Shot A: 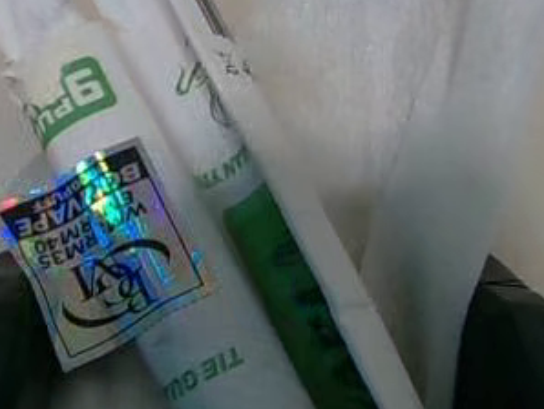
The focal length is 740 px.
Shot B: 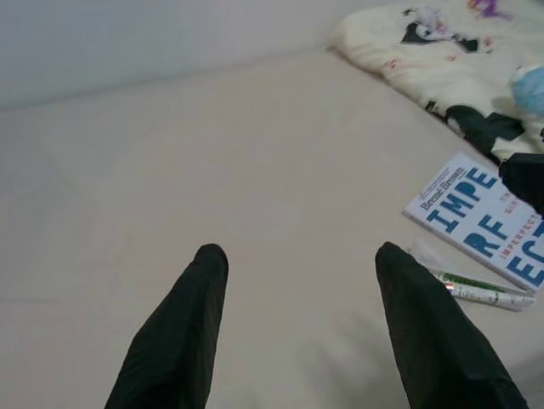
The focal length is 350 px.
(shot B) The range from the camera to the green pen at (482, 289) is 16 inches.
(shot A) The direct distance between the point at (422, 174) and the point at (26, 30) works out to 2 inches.
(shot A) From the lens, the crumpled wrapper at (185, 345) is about 3 inches away.
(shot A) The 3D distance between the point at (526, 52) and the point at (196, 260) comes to 2 inches.
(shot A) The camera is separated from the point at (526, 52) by 4 inches.
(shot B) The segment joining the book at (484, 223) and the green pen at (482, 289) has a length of 4 inches.
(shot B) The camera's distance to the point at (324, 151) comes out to 25 inches.
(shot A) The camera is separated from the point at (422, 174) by 4 inches.
